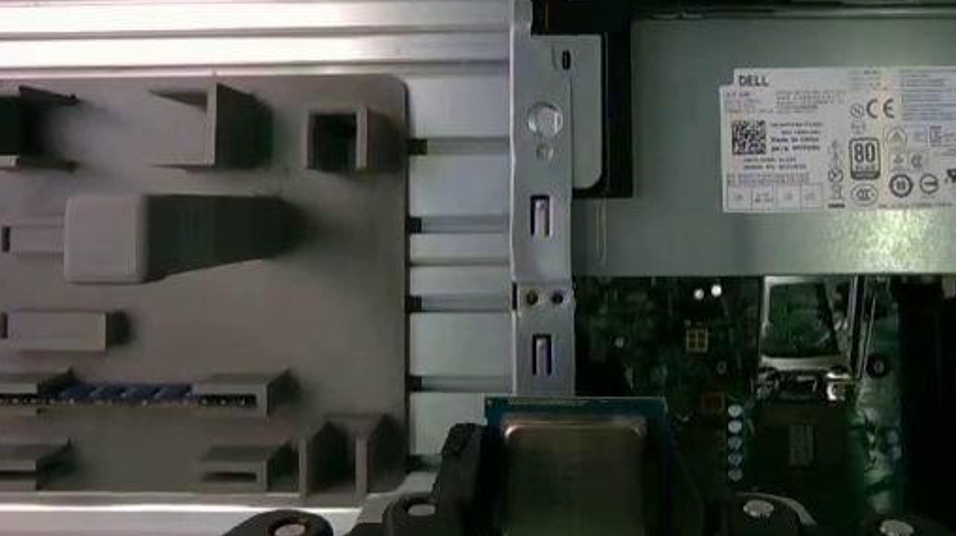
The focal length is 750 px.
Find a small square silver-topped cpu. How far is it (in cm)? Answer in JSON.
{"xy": [573, 514], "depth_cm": 14.8}
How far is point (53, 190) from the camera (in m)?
0.377
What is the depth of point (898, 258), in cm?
21.7
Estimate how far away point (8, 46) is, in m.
0.390
